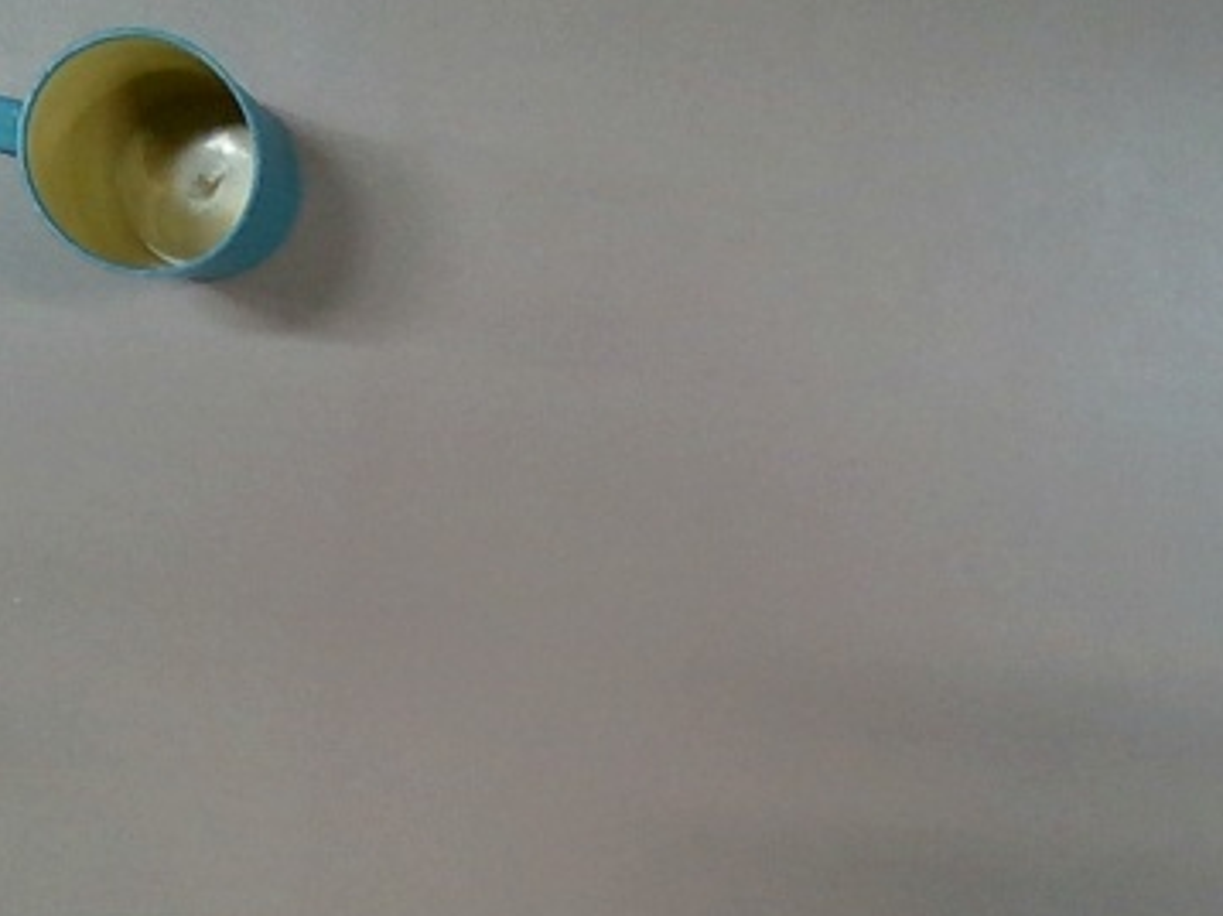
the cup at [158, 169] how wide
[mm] It's about 101 mm across.
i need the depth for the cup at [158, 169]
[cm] Somewhere near 54.1 cm.
